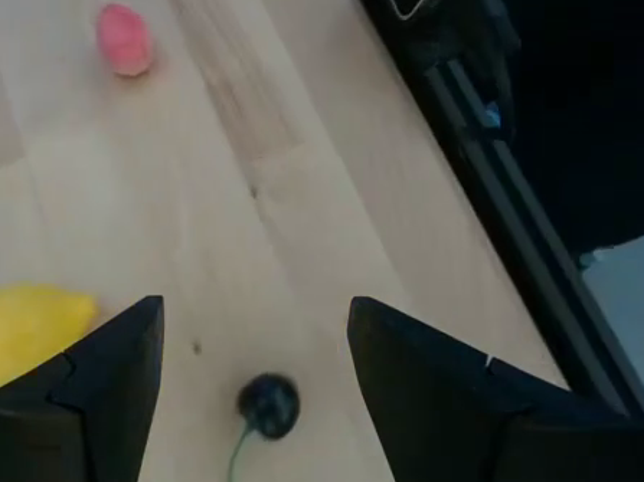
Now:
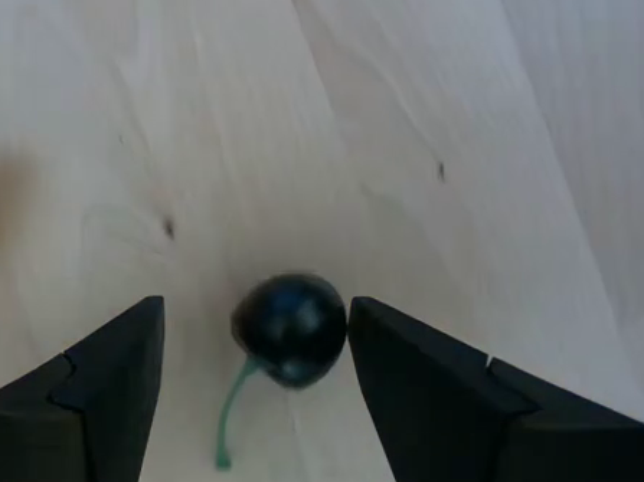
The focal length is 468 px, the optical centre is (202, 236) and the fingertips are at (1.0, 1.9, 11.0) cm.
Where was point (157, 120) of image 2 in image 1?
[189, 284]
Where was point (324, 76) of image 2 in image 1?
[278, 257]
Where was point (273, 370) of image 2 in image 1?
[260, 428]
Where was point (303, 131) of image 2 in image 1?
[268, 288]
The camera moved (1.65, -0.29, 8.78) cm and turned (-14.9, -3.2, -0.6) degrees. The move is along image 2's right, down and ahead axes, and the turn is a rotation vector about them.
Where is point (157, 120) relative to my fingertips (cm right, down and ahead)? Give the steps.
Match in image 1: (189, 284)
Lens distortion: small
Corrected for the turn = (189, 284) rotated by (14.9, 3.2, 0.6) degrees = (215, 161)
Shift in x = 215 − 157 = 58 px
Pixels from centre = 215 − 202 = 13 px
Depth = (focal length × move right − pixels from centre × move ahead) / shift = (468 × 1.65 − 13 × 8.78) / 58 = (772.2 − 114.14) / 58 = 658.06 / 58 = 11.3 cm
Right of the camera = (x − centre x) × depth / focal length = (157 − 202) × 11.3 / 468 = -1.1 cm
Down from the camera = (y − centre y) × depth / focal length = (120 − 236) × 11.3 / 468 = -2.8 cm
Offset = (right, down, depth) − fingertips = (-1.1, -2.8, 11.3) − (1.0, 1.9, 11.0) = (-2.1, -4.7, 0.3) cm
If I closed now, would that point be between the fingertips? no
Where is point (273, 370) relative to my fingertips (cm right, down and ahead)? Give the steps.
Match in image 1: (260, 428)
Lens distortion: small
Corrected for the turn = (260, 428) rotated by (14.9, 3.2, 0.6) degrees = (281, 298)
Shift in y = 298 − 370 = -72 px
Pixels from centre = 298 − 236 = 62 px
Depth = (focal length × move down − pixels from centre × move ahead) / shift = (468 × (-0.29) − 62 × 8.78) / (-72) = (-135.72 − 544.36) / (-72) = -680.08 / (-72) = 9.4 cm
Right of the camera = (x − centre x) × depth / focal length = (273 − 202) × 9.4 / 468 = 1.4 cm
Down from the camera = (y − centre y) × depth / focal length = (370 − 236) × 9.4 / 468 = 2.7 cm
Offset = (right, down, depth) − fingertips = (1.4, 2.7, 9.4) − (1.0, 1.9, 11.0) = (0.4, 0.8, -1.6) cm
If I closed now, would that point be between the fingertips? yes
